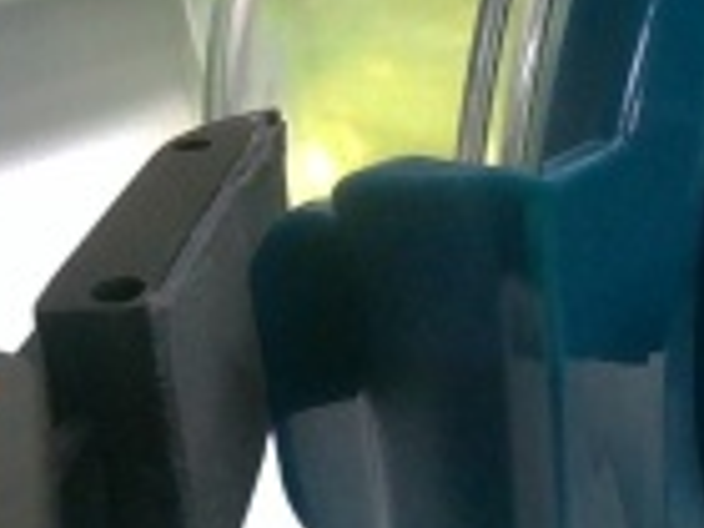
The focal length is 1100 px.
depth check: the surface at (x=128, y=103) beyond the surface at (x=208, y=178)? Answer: yes
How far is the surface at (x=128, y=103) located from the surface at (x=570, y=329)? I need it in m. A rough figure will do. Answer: 0.25 m
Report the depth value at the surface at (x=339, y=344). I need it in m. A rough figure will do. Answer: 0.10 m
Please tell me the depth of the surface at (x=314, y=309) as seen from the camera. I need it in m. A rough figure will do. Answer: 0.10 m
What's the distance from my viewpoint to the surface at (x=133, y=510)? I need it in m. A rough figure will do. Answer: 0.08 m
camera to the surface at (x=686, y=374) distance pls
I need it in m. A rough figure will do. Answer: 0.09 m
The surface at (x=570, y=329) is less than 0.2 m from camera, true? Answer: yes
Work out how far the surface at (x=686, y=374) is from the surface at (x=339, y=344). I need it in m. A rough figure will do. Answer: 0.03 m
